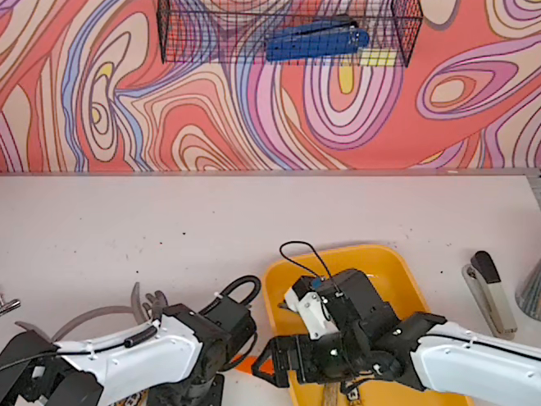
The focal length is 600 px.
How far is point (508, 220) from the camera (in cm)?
124.3
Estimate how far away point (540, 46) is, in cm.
105.5
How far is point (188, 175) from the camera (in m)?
1.270
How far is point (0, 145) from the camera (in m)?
1.209
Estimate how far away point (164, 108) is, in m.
1.151
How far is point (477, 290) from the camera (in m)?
1.041
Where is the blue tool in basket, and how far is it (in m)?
(346, 34), 0.881 m
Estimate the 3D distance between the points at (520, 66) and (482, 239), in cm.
32.4
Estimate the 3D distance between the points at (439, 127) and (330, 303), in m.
0.620
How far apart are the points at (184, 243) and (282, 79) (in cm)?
35.3
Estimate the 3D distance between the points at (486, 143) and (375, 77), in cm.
30.2
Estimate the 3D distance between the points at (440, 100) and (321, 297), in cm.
60.3
